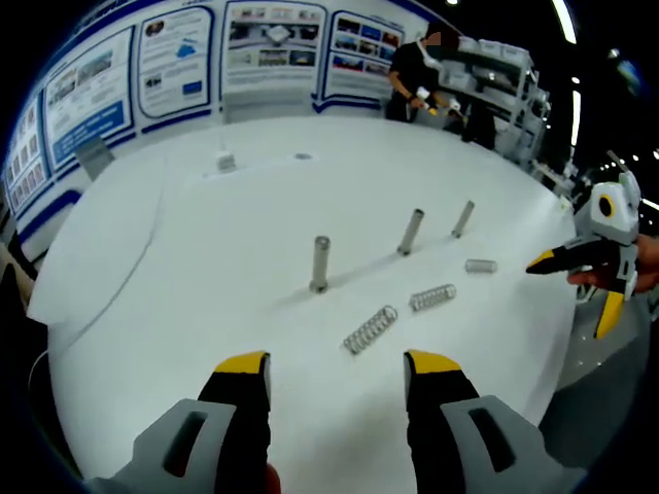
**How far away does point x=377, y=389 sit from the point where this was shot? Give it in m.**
0.139 meters

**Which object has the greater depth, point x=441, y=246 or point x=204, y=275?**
point x=441, y=246

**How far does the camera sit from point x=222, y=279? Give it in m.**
0.197 meters

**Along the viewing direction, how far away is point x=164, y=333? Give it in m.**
0.143 meters

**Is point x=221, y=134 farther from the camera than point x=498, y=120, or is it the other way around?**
point x=498, y=120

